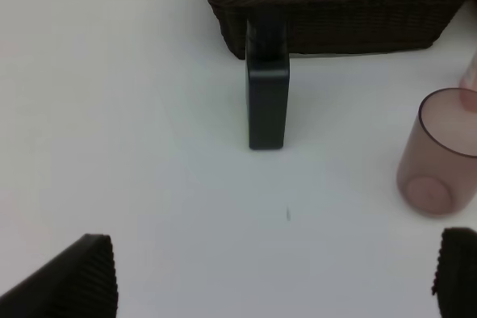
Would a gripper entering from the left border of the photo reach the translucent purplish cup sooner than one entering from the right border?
no
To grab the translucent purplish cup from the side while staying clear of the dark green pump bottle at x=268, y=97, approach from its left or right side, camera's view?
right
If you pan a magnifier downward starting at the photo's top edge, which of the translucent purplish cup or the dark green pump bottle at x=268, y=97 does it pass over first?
the dark green pump bottle
